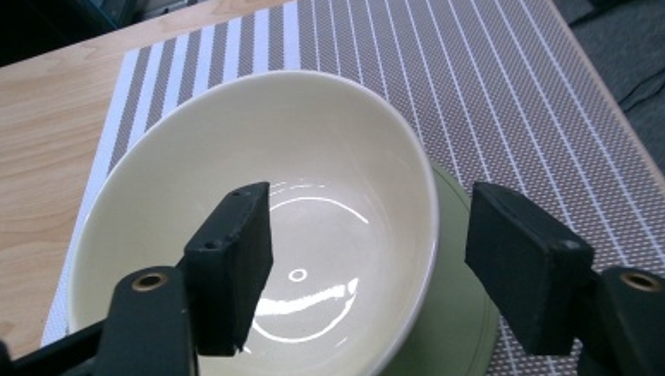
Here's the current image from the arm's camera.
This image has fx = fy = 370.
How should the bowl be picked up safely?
Grip it gently but firmly by the rim and keep it level, since it may be breakable and slippery.
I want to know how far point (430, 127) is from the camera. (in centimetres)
19.6 centimetres
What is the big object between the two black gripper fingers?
It is a large, shiny cream-coloured bowl.
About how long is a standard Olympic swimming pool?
50 metres
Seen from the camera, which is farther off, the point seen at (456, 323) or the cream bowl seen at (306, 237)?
The cream bowl
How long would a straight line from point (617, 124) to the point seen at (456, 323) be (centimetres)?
12.0 centimetres
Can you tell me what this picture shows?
A black two-fingered gripper is held over an empty cream bowl, with a round green item partly beneath it, on a striped mat on a light wooden table.
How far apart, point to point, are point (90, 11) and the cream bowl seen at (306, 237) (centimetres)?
149.5 centimetres
